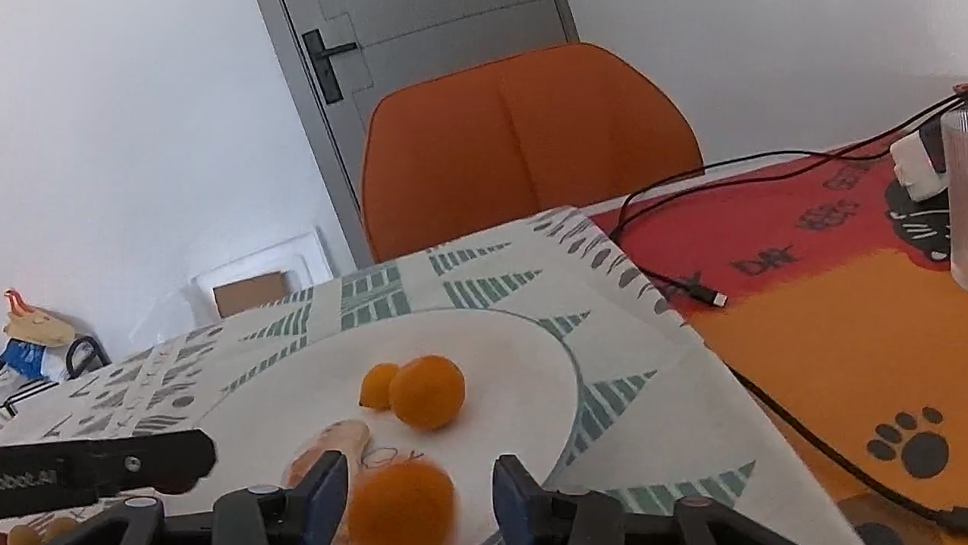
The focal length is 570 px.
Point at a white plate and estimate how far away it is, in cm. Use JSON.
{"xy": [522, 381], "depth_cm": 25.9}
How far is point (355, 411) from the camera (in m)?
0.314
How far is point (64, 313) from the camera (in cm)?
179.0
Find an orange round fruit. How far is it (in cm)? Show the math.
Position in the image: (429, 389)
Edge pixels: (389, 393), (464, 393)
Size in the image = 464 − 389 = 75 px
Physical size ≈ 3.6 cm
Distance = focal length × physical size ÷ size in the image = 570 × 3.6 ÷ 75 = 27.4 cm
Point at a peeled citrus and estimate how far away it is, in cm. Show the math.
Position in the image: (374, 392)
Edge pixels: (372, 408), (383, 362)
Size in the image = √((383 − 372)² + (408 − 362)²) = 47 px
Physical size ≈ 2.6 cm
Distance = focal length × physical size ÷ size in the image = 570 × 2.6 ÷ 47 = 31.5 cm
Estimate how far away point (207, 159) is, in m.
1.634
